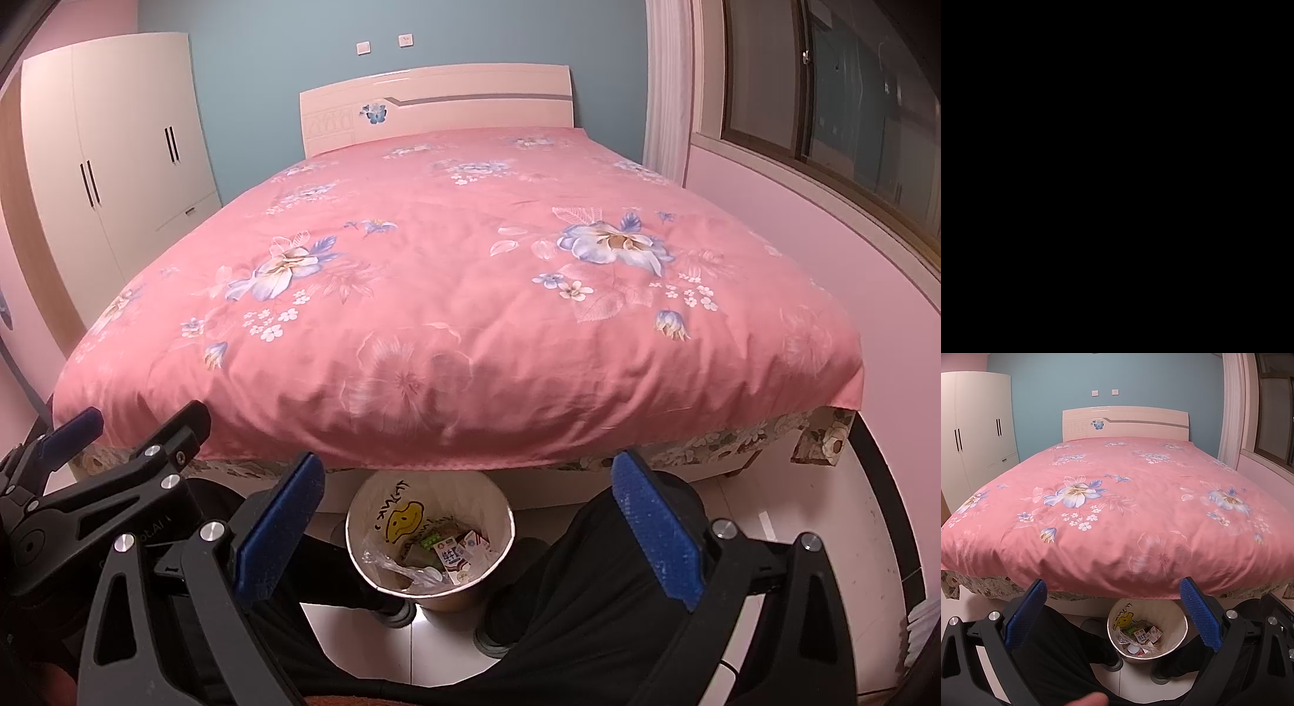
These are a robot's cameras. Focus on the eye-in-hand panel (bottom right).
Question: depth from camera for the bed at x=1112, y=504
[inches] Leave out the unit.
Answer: 19.8

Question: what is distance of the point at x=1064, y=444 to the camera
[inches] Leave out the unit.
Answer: 73.4

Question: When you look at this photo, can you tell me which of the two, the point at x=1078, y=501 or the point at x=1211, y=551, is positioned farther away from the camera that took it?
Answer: point at x=1078, y=501

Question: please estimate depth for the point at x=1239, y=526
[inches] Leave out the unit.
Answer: 16.5

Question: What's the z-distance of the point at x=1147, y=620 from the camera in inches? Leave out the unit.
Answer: 24.7

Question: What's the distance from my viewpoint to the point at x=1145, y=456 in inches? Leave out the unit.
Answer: 43.5

